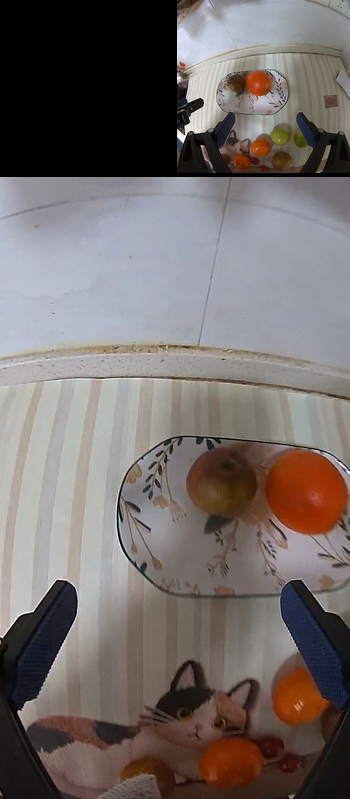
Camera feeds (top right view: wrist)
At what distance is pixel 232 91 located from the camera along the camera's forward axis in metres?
0.31

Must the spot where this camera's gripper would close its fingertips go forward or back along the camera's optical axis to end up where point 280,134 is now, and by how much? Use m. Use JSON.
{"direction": "forward", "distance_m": 0.076}

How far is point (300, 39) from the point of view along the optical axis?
0.919ft

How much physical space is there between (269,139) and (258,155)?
0.234 feet

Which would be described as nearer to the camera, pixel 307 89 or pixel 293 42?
pixel 307 89

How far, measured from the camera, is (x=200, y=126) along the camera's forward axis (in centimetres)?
29.2

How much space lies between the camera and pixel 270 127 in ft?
0.83

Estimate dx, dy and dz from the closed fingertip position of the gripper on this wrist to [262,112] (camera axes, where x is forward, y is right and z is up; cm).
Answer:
(12.8, -0.6, -4.0)

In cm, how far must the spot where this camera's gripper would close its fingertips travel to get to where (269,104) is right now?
14.9

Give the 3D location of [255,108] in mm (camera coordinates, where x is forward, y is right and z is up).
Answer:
(273, -27, -74)

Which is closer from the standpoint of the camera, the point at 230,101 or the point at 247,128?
the point at 247,128

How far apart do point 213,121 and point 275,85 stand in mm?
307

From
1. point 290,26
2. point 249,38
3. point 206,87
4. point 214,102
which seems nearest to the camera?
point 290,26

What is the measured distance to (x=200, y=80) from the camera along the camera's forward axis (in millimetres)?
389

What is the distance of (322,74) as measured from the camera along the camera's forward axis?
0.932ft

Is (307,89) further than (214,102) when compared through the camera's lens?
No

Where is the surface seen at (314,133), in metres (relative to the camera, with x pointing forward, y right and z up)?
(0.060, 0.050, -0.046)

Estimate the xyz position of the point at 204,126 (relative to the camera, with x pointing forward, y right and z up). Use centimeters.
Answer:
(29.0, -29.1, -19.1)

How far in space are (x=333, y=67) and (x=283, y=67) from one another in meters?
0.26

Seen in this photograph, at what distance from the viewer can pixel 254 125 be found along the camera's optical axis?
26.4 cm

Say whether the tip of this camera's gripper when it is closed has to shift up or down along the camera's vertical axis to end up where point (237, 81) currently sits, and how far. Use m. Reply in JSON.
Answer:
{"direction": "up", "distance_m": 0.060}

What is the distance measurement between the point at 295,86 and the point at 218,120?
1.116ft

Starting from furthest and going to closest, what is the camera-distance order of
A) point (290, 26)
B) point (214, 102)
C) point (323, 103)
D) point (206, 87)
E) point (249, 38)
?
point (206, 87) > point (214, 102) > point (249, 38) > point (323, 103) > point (290, 26)

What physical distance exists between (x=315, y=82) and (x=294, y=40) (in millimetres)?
195

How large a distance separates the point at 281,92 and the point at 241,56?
252 millimetres

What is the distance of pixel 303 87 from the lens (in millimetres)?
282

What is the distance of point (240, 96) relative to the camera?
0.990 feet
